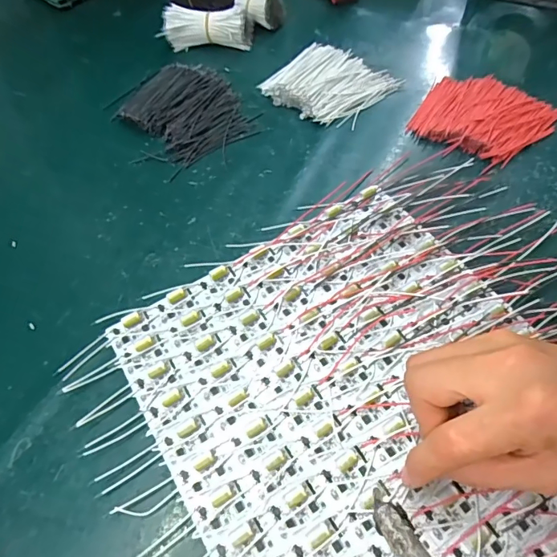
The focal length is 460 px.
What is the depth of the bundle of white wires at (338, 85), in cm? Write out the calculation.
Edges: (257, 88), (401, 81)
Physical span ≈ 14.2 cm
Span in the image = √((401 - 257)² + (88 - 81)²) = 144 px
Depth = focal length × physical span / span in the image = 460 × 14.2 / 144 = 45.4 cm
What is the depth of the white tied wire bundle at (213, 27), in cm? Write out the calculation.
Edges: (162, 27), (253, 28)
Physical span ≈ 9.8 cm
Span in the image = √((253 - 162)² + (28 - 27)²) = 91 px
Depth = focal length × physical span / span in the image = 460 × 9.8 / 91 = 49.5 cm
